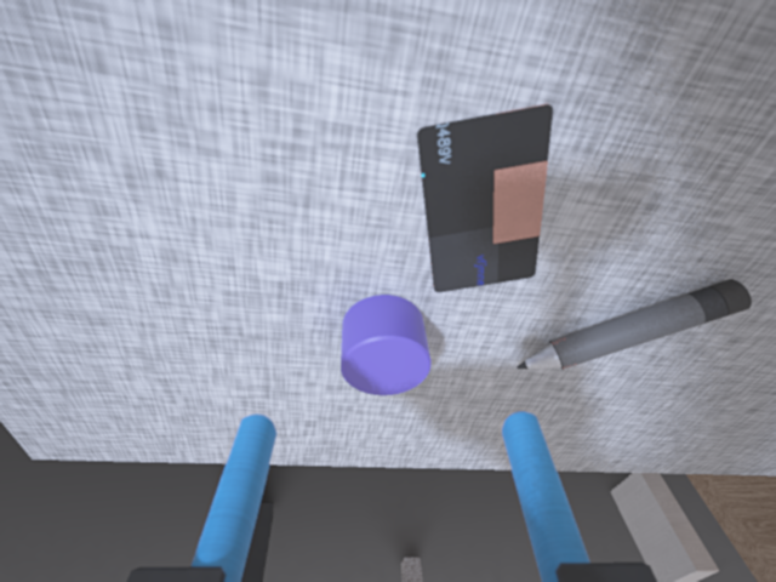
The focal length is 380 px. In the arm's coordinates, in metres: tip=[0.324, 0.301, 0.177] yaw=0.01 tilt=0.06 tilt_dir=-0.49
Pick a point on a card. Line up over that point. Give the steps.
Card: at (485, 195)
Going straight down, the gripper lands at: (378, 271)
Error right in the picture ≈ 0.048 m
Error up in the picture ≈ 0.040 m
Picture right, in the arm's axes = (cos(yaw), sin(yaw)) = (cos(0.01), sin(0.01)) = (1.000, 0.010)
Picture up, in the arm's axes = (-sin(yaw), cos(yaw)) = (-0.010, 1.000)
Move = error right × picture right + error up × picture up = 0.048 × (1.000, 0.010) + 0.040 × (-0.010, 1.000) = (0.048, 0.040) m
Goal = tip + move = (0.324, 0.301) + (0.048, 0.040) = (0.372, 0.341) m
Length of the move = √(0.048² + 0.040²) = 0.062 m
Lined up already (within 0.02 m)? 0.062 ≥ 0.02, so no
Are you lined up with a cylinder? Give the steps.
Cylinder: at (384, 346)
Going straight down, the gripper lands at: (378, 271)
Error right in the picture ≈ 0.001 m
Error up in the picture ≈ -0.021 m
Picture right, in the arm's axes = (cos(yaw), sin(yaw)) = (cos(0.01), sin(0.01)) = (1.000, 0.010)
Picture up, in the arm's axes = (-sin(yaw), cos(yaw)) = (-0.010, 1.000)
Move = error right × picture right + error up × picture up = 0.001 × (1.000, 0.010) + (-0.021) × (-0.010, 1.000) = (0.001, -0.021) m
Goal = tip + move = (0.324, 0.301) + (0.001, -0.021) = (0.325, 0.280) m
Length of the move = √(0.001² + (-0.021)²) = 0.021 m
Lined up (within 0.02 m)? 0.021 ≥ 0.02, so no
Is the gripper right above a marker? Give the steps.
Marker: at (643, 325)
Going straight down, the gripper lands at: (378, 271)
Error right in the picture ≈ 0.145 m
Error up in the picture ≈ -0.034 m
Picture right, in the arm's axes = (cos(yaw), sin(yaw)) = (cos(0.01), sin(0.01)) = (1.000, 0.010)
Picture up, in the arm's axes = (-sin(yaw), cos(yaw)) = (-0.010, 1.000)
Move = error right × picture right + error up × picture up = 0.145 × (1.000, 0.010) + (-0.034) × (-0.010, 1.000) = (0.145, -0.033) m
Goal = tip + move = (0.324, 0.301) + (0.145, -0.033) = (0.469, 0.268) m
Length of the move = √(0.145² + (-0.033)²) = 0.149 m
Lined up (within 0.02 m)? 0.149 ≥ 0.02, so no
